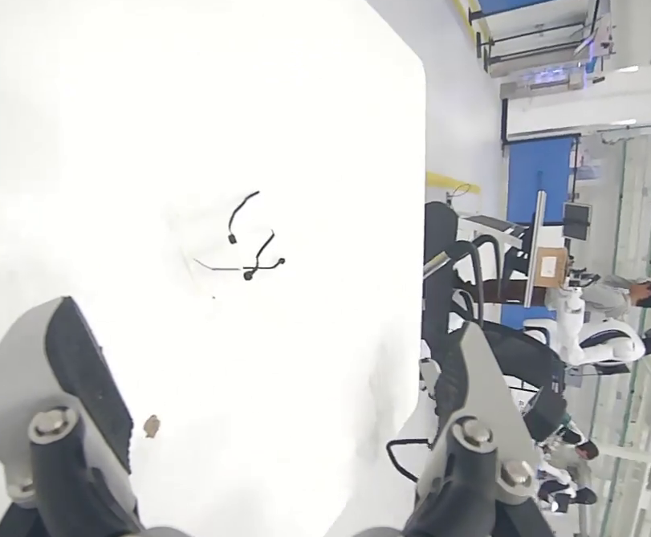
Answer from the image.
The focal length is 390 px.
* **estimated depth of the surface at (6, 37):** 14.5 cm
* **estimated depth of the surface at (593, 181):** 519.1 cm
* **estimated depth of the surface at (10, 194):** 14.6 cm
